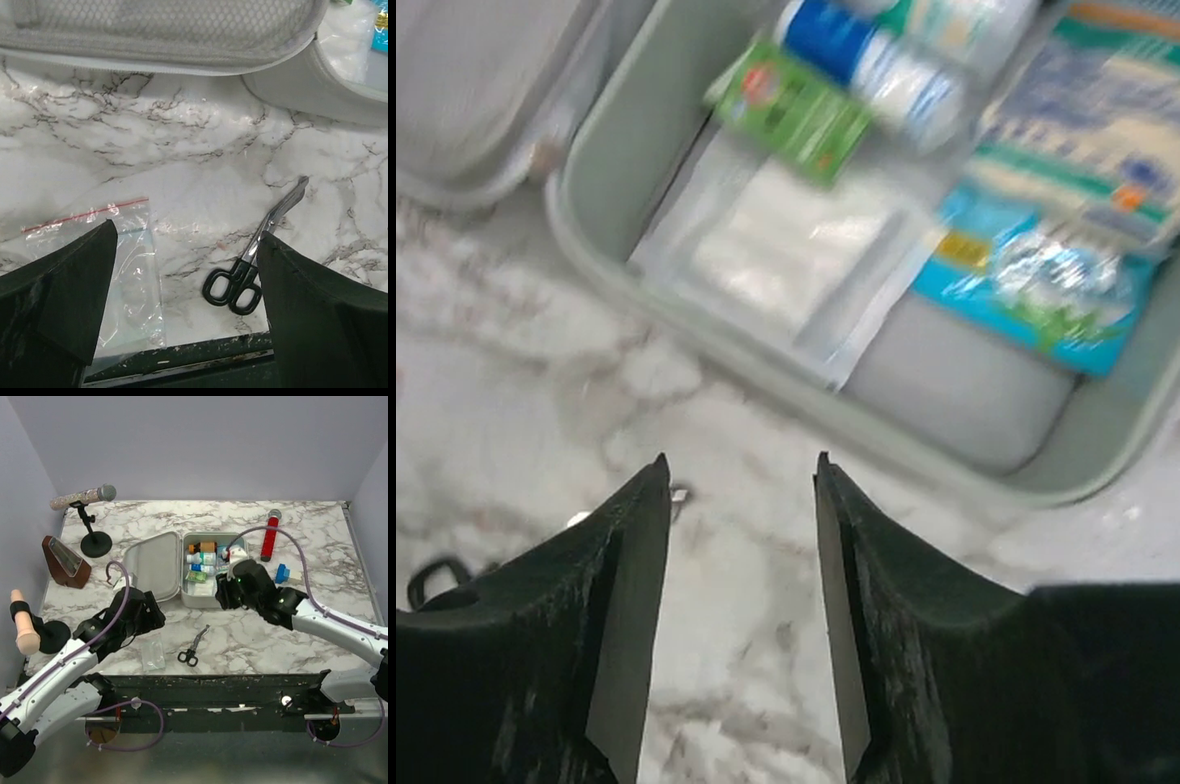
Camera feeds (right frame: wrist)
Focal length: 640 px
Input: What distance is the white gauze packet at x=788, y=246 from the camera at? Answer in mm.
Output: 269
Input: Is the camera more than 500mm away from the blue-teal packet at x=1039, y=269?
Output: no
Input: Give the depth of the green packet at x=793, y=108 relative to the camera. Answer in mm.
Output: 260
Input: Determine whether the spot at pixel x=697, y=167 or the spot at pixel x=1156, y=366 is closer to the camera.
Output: spot at pixel x=1156, y=366
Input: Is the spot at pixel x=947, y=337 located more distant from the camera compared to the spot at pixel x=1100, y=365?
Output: yes
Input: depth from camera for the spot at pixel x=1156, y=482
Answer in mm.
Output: 278
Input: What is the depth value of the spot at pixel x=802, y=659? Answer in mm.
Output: 285
